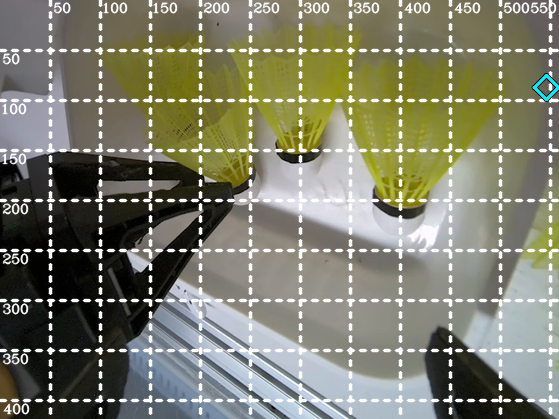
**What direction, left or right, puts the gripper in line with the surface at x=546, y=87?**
right

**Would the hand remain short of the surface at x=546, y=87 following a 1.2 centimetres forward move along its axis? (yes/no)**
yes

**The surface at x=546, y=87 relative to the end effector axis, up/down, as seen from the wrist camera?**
up by 6.8 centimetres

